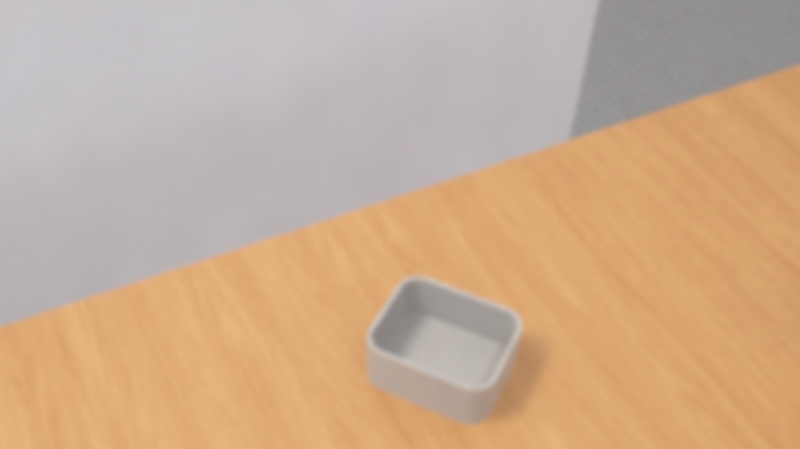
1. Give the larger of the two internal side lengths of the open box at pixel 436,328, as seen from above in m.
0.074
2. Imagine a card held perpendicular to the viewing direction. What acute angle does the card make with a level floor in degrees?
45
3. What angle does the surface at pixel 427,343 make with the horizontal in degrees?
0
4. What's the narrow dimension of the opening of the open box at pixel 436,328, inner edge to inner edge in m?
0.060
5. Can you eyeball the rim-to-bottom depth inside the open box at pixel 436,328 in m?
0.032
